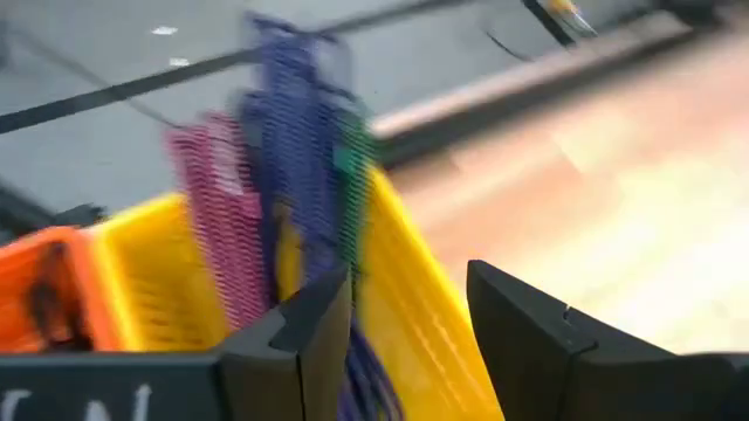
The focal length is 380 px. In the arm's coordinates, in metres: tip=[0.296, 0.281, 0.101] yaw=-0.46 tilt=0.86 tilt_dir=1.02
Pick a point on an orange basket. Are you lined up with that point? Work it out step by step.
Orange basket: pixel (45, 259)
Spot straight below the gripper: (381, 339)
Offset right in the picture: about -0.133 m
Offset up in the picture: about 0.018 m
Picture right, in the arm's axes = (cos(yaw), sin(yaw)) = (cos(-0.46), sin(-0.46)) = (0.896, -0.444)
Picture up, in the arm's axes = (-sin(yaw), cos(yaw)) = (0.444, 0.896)
Move = offset right * picture right + offset up * picture up = -0.133 * (0.896, -0.444) + 0.018 * (0.444, 0.896) = (-0.111, 0.075) m
Goal = tip + move = (0.296, 0.281) + (-0.111, 0.075) = (0.185, 0.356) m
Length of the move = sqrt((-0.111)^2 + 0.075^2) = 0.134 m
Lined up (within 0.02 m)? 0.134 >= 0.02, so no
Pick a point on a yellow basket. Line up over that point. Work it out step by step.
Yellow basket: pixel (162, 297)
Spot straight below the gripper: (381, 339)
Offset right in the picture: about -0.098 m
Offset up in the picture: about 0.012 m
Picture right, in the arm's axes = (cos(yaw), sin(yaw)) = (cos(-0.46), sin(-0.46)) = (0.896, -0.444)
Picture up, in the arm's axes = (-sin(yaw), cos(yaw)) = (0.444, 0.896)
Move = offset right * picture right + offset up * picture up = -0.098 * (0.896, -0.444) + 0.012 * (0.444, 0.896) = (-0.082, 0.054) m
Goal = tip + move = (0.296, 0.281) + (-0.082, 0.054) = (0.214, 0.335) m
Length of the move = sqrt((-0.082)^2 + 0.054^2) = 0.098 m
Lined up before moving (within 0.02 m)? 0.098 >= 0.02, so no
